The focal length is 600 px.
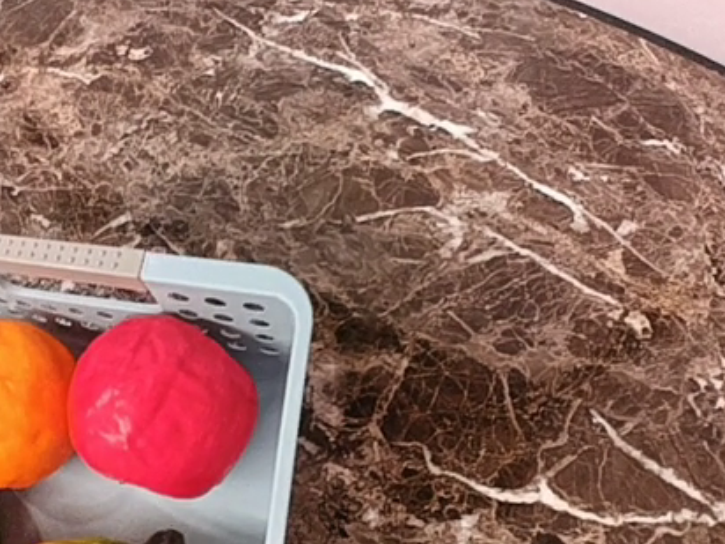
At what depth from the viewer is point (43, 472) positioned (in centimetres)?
22.4

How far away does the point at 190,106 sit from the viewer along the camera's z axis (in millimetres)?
345

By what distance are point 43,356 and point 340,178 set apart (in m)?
0.179

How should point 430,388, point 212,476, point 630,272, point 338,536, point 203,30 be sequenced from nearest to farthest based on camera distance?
point 212,476
point 338,536
point 430,388
point 630,272
point 203,30

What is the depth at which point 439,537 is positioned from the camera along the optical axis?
0.826 ft

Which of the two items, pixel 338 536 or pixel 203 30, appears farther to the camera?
pixel 203 30

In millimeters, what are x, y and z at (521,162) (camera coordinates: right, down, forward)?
(91, -62, 332)

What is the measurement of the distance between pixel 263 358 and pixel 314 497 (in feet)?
0.221

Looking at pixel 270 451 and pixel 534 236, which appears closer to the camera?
pixel 270 451

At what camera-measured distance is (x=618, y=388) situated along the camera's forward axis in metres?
0.280

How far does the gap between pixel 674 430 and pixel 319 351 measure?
0.184m

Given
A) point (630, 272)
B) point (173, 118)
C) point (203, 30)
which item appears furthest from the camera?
point (203, 30)

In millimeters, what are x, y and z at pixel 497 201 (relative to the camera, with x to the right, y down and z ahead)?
(73, -38, 321)

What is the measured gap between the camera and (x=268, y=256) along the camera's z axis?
0.306 metres

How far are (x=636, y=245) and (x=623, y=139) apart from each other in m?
0.072

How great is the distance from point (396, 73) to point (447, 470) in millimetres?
233

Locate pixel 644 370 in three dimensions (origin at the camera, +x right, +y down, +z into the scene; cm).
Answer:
(14.5, 5.1, 28.4)

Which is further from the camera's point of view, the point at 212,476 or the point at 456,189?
the point at 456,189

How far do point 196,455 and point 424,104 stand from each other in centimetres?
23.9

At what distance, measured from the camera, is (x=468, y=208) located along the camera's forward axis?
12.57 inches

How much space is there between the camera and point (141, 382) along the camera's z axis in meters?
0.199

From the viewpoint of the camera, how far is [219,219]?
31.4 centimetres

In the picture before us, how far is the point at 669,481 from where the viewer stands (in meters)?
0.260
